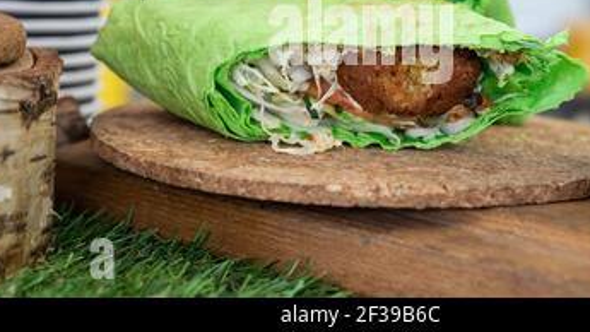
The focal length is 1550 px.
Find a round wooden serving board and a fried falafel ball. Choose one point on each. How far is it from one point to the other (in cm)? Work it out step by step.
Round wooden serving board: pixel (370, 171), depth ≈ 48.8 cm
Fried falafel ball: pixel (409, 83), depth ≈ 52.3 cm
Offset in the image plane ≈ 3.1 cm
Depth offset = 52.3 - 48.8 = 3.5 cm
Straight-line distance = √(offset in the image plane² + depth offset²) = √(3.1² + 3.5²) = 4.7 cm
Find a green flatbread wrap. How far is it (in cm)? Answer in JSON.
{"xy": [274, 88], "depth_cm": 52.5}
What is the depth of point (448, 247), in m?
0.463
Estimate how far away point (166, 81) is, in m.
0.544
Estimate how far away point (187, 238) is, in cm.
50.8
